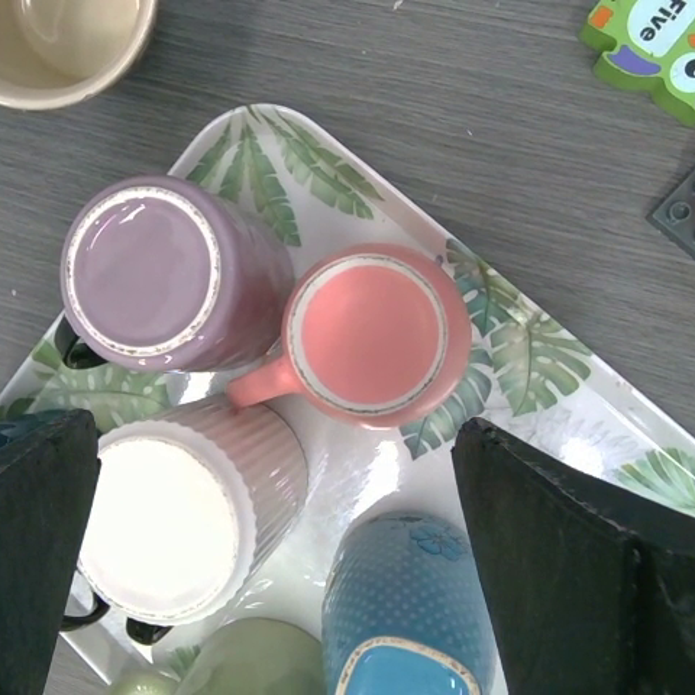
Query: To pan the camera from the handle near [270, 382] toward the mug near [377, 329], which way should it not turn, left or right?
Result: Left.
Query: If the arm carries something sideways from the mug to the handle, which direction does it move across the picture, left or right?
Result: Left.
